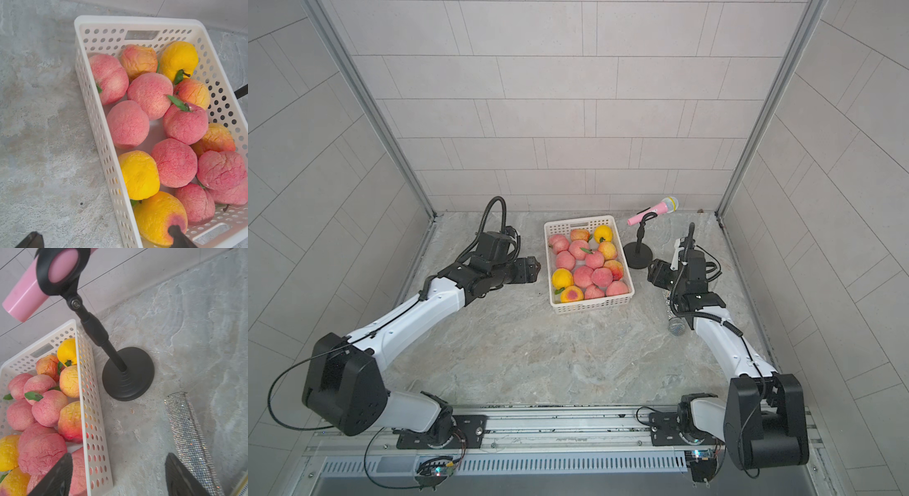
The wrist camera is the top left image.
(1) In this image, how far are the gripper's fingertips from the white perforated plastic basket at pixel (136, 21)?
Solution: 28.8 centimetres
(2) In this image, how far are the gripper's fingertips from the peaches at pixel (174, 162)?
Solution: 17.2 centimetres
